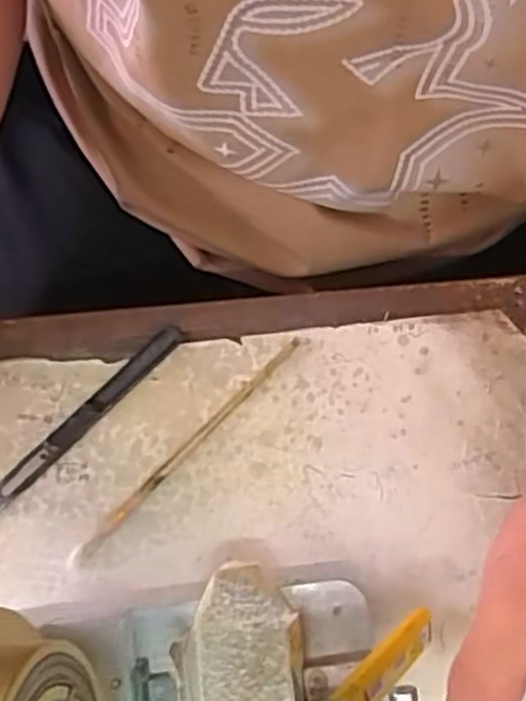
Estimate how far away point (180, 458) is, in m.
0.396
